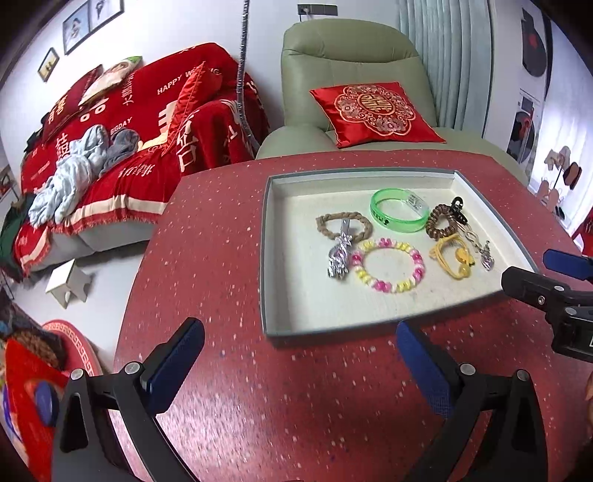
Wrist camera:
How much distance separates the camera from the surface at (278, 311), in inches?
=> Roughly 7.4 inches from the viewpoint.
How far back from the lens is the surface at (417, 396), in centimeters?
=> I'd say 13.1 centimeters.
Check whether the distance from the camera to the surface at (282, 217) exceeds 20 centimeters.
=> yes
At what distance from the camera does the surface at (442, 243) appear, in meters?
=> About 0.208 meters.
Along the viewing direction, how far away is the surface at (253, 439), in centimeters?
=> 12.2 centimeters.
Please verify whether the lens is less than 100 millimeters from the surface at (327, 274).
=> no
